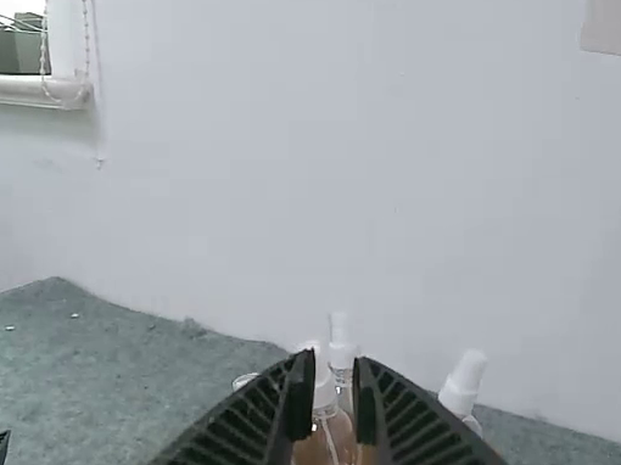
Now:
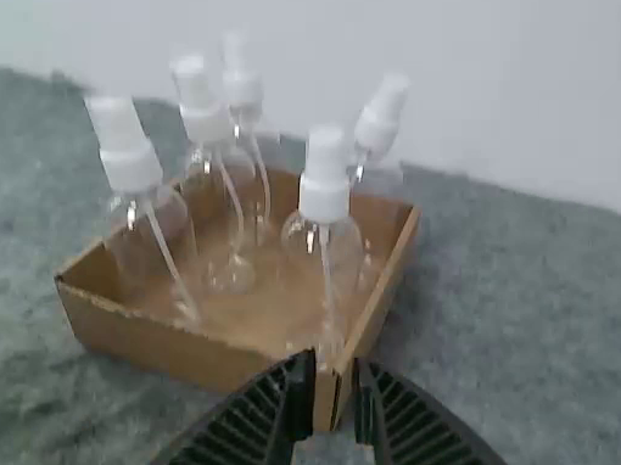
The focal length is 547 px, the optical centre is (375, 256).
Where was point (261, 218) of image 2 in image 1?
[351, 462]
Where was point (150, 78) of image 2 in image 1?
[263, 325]
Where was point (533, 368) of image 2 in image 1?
out of view
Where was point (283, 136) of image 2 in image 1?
hidden
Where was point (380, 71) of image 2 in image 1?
[459, 324]
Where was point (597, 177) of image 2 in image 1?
out of view
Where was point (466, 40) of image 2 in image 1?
[535, 302]
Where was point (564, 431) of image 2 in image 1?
out of view
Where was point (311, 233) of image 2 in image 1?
out of view
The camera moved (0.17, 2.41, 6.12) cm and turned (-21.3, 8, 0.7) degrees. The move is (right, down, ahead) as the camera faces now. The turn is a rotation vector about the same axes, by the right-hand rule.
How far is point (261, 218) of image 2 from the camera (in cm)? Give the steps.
Same point in image 1: (351, 462)
Lens distortion: small
With the camera's turn undone = (351, 462) rotated by (21.3, -8, -0.7) degrees = (278, 251)
Disparity in y = 251 - 218 = 33 px
Pixels from centre = 251 - 256 = -5 px
Depth = (focal length * move down - pixels from centre * move ahead) / disparity = (547 * 2.41 - (-5) * 6.12) / 33 = (1318.27 - (-30.6)) / 33 = 1348.87 / 33 = 40.9 cm
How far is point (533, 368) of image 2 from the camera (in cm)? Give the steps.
Same point in image 1: out of view, so can't triangulate
Depth: about 33.3 cm
